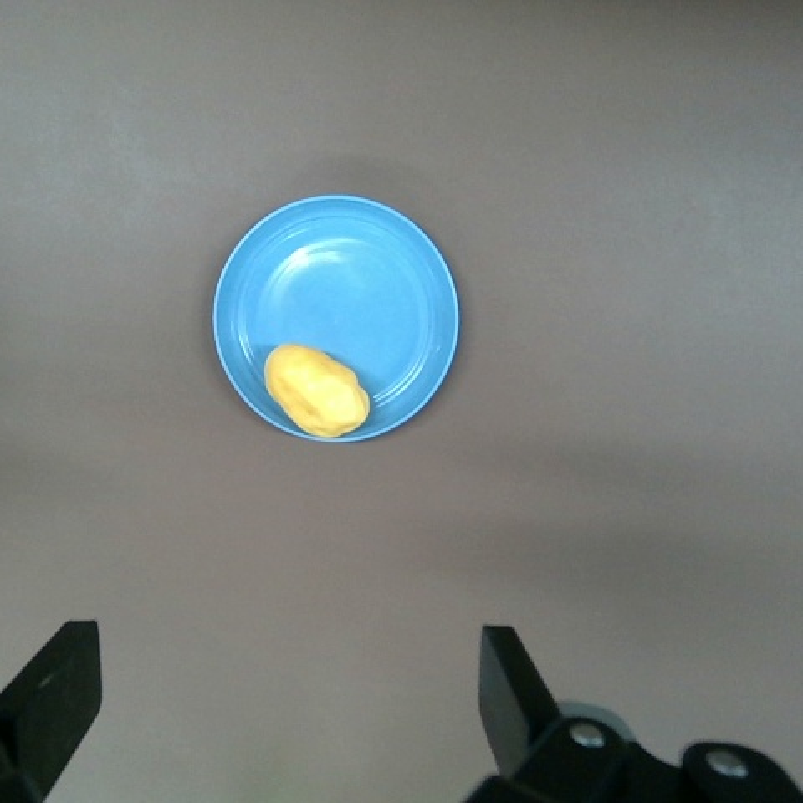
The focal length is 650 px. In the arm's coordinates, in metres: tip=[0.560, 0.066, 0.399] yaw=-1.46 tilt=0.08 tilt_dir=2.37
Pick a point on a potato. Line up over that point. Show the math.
Potato: pixel (322, 393)
Spot straight below the gripper: (347, 406)
Offset right in the image ≈ -0.020 m
Offset up in the image ≈ 0.010 m
Image right, in the arm's axes = (cos(yaw), sin(yaw)) = (cos(-1.46), sin(-1.46)) = (0.111, -0.994)
Image up, in the arm's axes = (-sin(yaw), cos(yaw)) = (0.994, 0.111)
Move = offset right × image right + offset up × image up = -0.020 × (0.111, -0.994) + 0.010 × (0.994, 0.111) = (0.008, 0.021) m
Goal = tip + move = (0.560, 0.066) + (0.008, 0.021) = (0.568, 0.087) m
Length of the move = √(0.008² + 0.021²) = 0.022 m
Lined up already (within 0.02 m)? 0.022 ≥ 0.02, so no
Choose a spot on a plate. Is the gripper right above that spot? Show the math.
Plate: pixel (337, 275)
Spot straight below the gripper: (347, 406)
Offset right in the image ≈ -0.010 m
Offset up in the image ≈ 0.102 m
Image right, in the arm's axes = (cos(yaw), sin(yaw)) = (cos(-1.46), sin(-1.46)) = (0.111, -0.994)
Image up, in the arm's axes = (-sin(yaw), cos(yaw)) = (0.994, 0.111)
Move = offset right × image right + offset up × image up = -0.010 × (0.111, -0.994) + 0.102 × (0.994, 0.111) = (0.100, 0.021) m
Goal = tip + move = (0.560, 0.066) + (0.100, 0.021) = (0.660, 0.087) m
Length of the move = √(0.100² + 0.021²) = 0.102 m
Lined up (within 0.02 m)? 0.102 ≥ 0.02, so no
